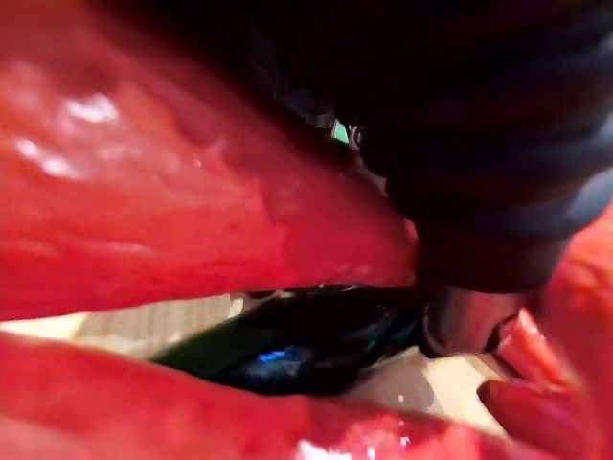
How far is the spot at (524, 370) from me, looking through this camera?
6.6 cm
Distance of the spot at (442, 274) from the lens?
7.5 cm
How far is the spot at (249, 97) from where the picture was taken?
6.2 cm
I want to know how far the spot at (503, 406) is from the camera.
6.6 cm
